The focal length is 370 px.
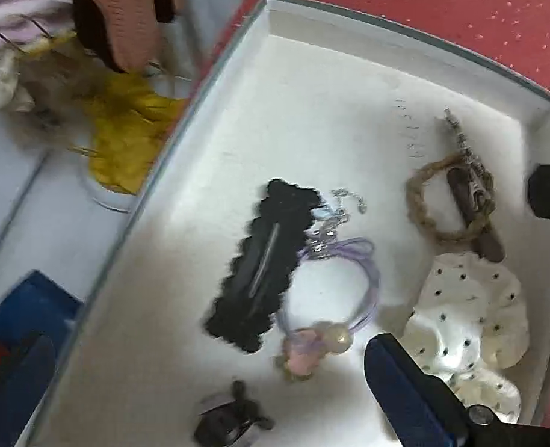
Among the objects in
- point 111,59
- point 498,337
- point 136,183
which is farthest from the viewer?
point 136,183

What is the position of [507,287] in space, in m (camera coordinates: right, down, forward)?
(0.109, 0.028, 0.144)

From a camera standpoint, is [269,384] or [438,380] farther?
[269,384]

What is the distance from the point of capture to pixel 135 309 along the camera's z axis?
0.157m

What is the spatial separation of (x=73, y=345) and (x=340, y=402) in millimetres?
113

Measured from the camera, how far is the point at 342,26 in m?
0.201

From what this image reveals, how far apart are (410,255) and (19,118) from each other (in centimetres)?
83.7

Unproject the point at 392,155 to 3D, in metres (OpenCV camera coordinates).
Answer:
(0.063, -0.035, 0.186)

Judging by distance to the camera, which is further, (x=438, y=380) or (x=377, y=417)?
(x=377, y=417)

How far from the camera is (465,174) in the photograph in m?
0.180

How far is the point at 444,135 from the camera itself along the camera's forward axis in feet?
0.626

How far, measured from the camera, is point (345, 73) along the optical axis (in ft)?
0.684

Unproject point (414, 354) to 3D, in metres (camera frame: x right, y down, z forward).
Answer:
(0.057, 0.050, 0.134)

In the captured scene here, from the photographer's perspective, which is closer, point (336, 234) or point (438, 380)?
point (438, 380)

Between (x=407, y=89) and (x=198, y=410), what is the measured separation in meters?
0.204

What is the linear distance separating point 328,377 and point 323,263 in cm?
5.0

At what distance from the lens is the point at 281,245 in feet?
0.529

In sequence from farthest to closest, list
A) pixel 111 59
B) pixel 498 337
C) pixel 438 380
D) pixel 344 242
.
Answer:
pixel 111 59, pixel 344 242, pixel 498 337, pixel 438 380

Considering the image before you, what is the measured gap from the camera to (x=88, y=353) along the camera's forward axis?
0.137 m

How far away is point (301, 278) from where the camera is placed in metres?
0.163

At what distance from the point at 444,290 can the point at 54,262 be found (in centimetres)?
82.9

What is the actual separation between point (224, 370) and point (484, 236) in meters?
0.140

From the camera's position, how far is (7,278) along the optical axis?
71.5 centimetres
